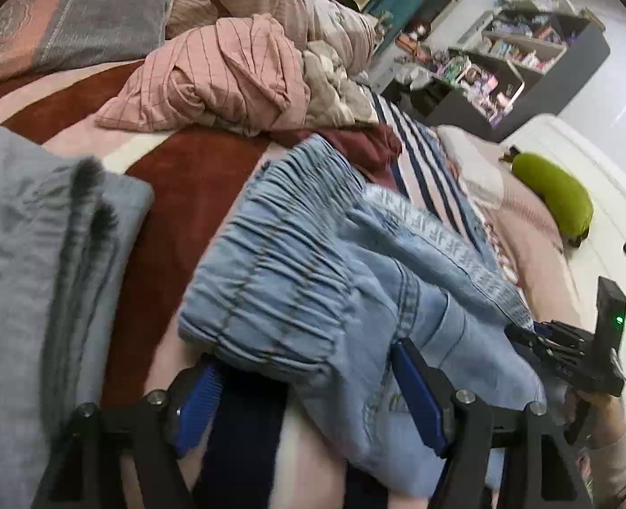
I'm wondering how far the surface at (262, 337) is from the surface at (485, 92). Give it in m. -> About 2.23 meters.
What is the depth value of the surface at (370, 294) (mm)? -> About 114 millimeters.
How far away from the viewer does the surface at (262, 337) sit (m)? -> About 0.09 meters.
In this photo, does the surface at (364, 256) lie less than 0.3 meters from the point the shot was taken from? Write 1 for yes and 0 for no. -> 1
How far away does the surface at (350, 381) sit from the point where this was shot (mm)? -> About 98 millimeters.
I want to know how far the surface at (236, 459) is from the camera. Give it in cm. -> About 8 centimeters.
